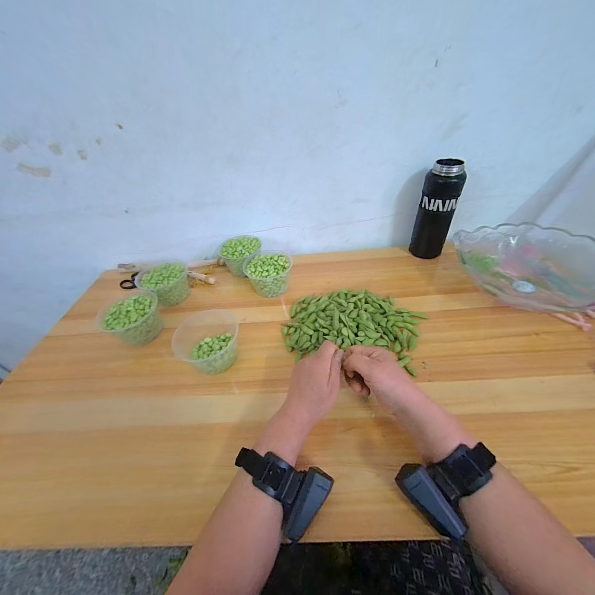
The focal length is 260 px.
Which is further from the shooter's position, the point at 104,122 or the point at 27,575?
the point at 27,575

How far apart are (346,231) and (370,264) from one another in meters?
0.118

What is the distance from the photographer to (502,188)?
0.665 metres

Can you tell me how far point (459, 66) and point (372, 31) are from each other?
189 millimetres

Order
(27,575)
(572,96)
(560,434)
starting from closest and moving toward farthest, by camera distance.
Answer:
(560,434) → (572,96) → (27,575)

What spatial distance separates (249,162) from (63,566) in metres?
1.375

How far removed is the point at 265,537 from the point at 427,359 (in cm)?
35.5

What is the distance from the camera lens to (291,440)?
1.037ft

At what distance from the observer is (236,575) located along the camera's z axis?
24.4 centimetres

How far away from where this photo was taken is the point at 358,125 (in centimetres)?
55.0

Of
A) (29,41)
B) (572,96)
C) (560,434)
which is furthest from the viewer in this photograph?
(572,96)

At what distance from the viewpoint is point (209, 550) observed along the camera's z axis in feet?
0.835

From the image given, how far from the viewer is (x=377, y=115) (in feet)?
1.768

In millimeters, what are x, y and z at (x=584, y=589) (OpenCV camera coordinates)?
(237, 241, 211)

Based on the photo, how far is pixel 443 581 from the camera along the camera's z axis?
0.394 m

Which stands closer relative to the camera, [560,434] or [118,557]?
[560,434]

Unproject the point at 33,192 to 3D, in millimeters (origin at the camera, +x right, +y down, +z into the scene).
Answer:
(-662, -262, 642)

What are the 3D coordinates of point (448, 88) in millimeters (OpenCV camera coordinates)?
(305, -423, 518)

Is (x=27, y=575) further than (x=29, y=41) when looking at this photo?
Yes

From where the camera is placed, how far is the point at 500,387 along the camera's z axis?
0.415m

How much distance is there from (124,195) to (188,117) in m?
0.267

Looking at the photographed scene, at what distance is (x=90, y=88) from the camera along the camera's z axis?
0.500m

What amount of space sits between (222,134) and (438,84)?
448mm
